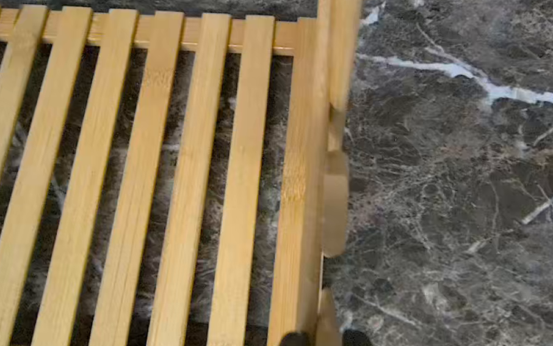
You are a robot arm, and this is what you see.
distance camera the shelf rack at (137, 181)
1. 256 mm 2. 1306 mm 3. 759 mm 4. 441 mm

1

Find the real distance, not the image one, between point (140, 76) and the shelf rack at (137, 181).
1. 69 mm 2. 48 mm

1

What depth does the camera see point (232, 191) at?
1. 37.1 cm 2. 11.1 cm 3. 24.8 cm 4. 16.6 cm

3

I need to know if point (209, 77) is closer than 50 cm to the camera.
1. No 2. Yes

2

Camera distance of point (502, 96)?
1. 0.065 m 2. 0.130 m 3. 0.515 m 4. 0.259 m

4

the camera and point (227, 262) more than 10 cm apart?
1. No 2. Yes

2

